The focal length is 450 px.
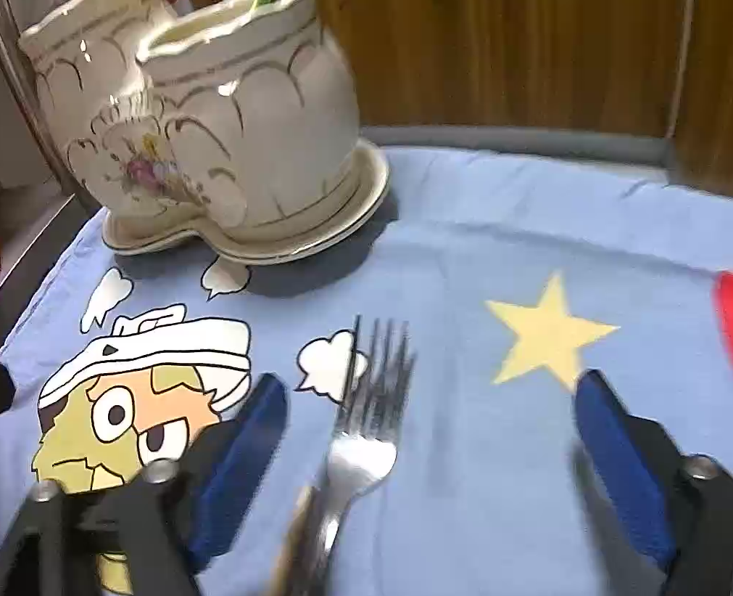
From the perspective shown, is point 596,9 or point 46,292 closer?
point 46,292

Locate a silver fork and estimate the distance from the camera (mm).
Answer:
(367, 414), 159 mm

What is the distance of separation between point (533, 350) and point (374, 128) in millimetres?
1091

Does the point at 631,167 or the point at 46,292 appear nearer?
the point at 46,292

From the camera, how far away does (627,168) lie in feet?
3.13

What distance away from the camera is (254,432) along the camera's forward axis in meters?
0.10

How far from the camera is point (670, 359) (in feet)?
0.45

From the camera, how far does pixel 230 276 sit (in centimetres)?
22.2

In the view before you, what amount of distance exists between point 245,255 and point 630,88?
3.250 feet

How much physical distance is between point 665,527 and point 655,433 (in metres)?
0.03

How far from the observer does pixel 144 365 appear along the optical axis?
0.20m

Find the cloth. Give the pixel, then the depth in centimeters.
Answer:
(578,552), 10.8 centimeters

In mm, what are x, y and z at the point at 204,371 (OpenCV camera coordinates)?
(-73, 33, 190)

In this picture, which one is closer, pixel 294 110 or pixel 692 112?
pixel 294 110

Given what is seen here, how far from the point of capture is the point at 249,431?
0.10 meters

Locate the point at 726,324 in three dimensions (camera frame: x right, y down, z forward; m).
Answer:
(0.143, 0.014, 0.136)

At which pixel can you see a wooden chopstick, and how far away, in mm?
[280,574], 125 mm

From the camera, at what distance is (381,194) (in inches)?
8.08

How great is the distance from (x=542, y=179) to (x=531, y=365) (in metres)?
0.11

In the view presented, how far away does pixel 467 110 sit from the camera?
3.305ft
